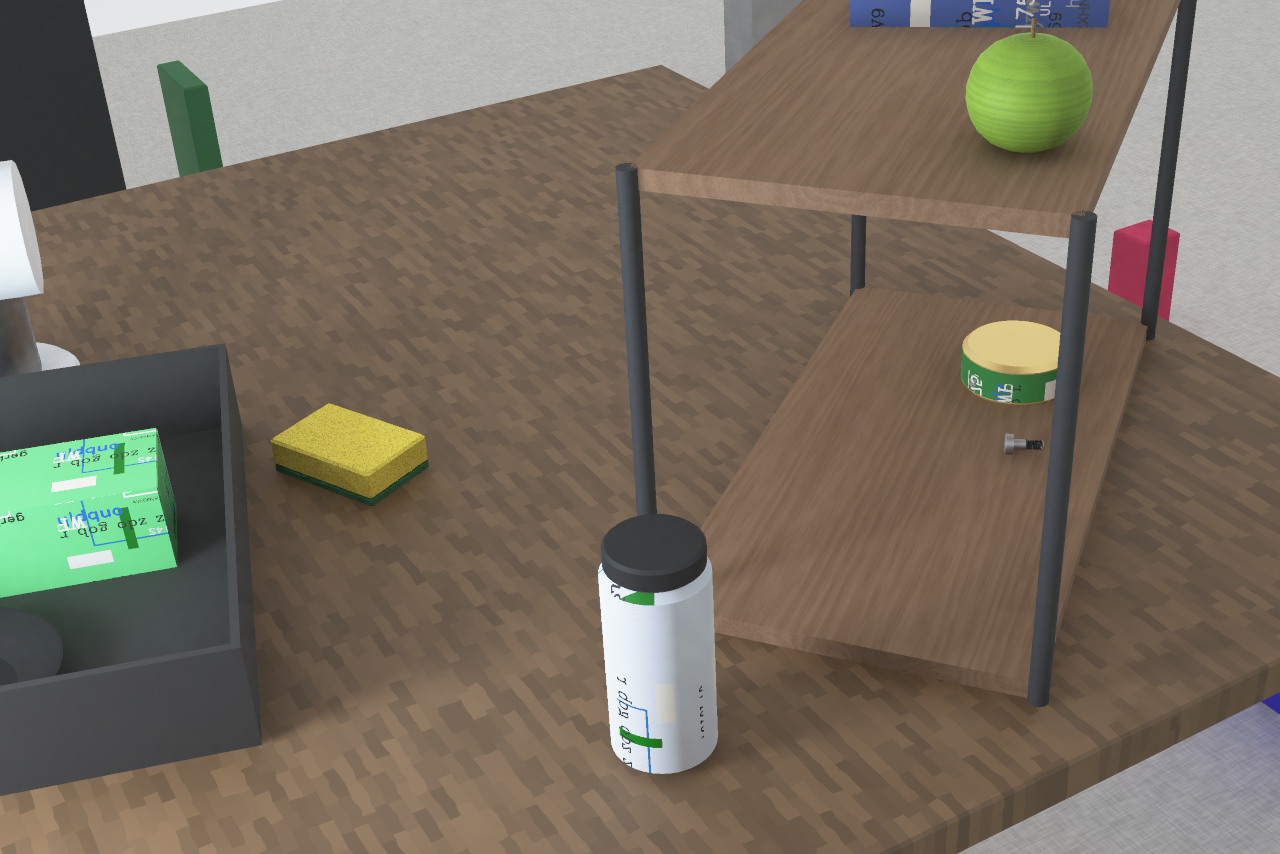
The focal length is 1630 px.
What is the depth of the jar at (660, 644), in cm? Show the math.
Real size ≈ 15.3 cm
Edge pixels: (650, 514), (670, 773)
Size in pixels = sqrt((670 - 650)^2 + (773 - 514)^2) = 260 px
Depth = focal length * real size / size in pixels = 1630 * 15.3 / 260 = 95.9 cm
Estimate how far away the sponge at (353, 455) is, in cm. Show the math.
Real size ≈ 10.9 cm
Edge pixels: (283, 431), (414, 476)
Size in pixels = sqrt((414 - 283)^2 + (476 - 431)^2) = 139 px
Depth = focal length * real size / size in pixels = 1630 * 10.9 / 139 = 127.8 cm
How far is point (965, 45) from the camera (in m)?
1.068
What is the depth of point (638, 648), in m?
0.898
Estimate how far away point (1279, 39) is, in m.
4.603
